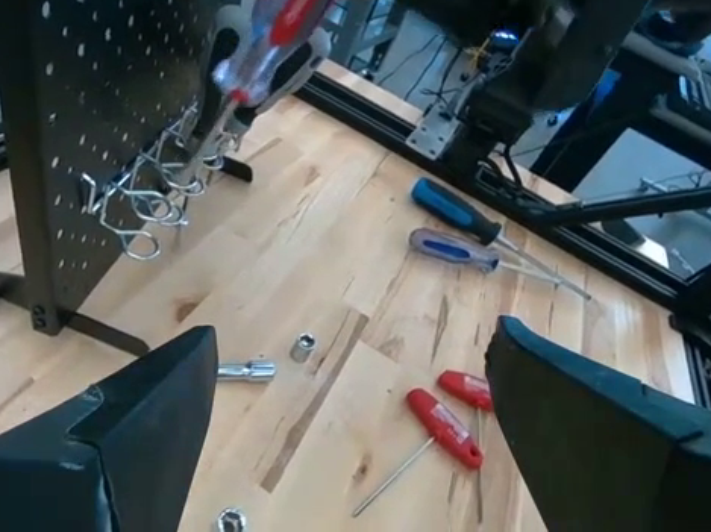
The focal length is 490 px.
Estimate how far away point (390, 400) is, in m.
0.417
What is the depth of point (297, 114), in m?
0.701
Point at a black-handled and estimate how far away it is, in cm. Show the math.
Pixel: (437, 199)
Opposite edges: (414, 185), (496, 237)
Size in the image = √((496 − 414)² + (237 − 185)²) = 97 px
Real size ≈ 12.0 cm
Depth = focal length × real size ÷ size in the image = 490 × 12.0 ÷ 97 = 60.6 cm
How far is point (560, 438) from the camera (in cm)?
7.8
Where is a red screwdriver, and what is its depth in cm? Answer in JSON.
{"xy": [446, 431], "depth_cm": 39.6}
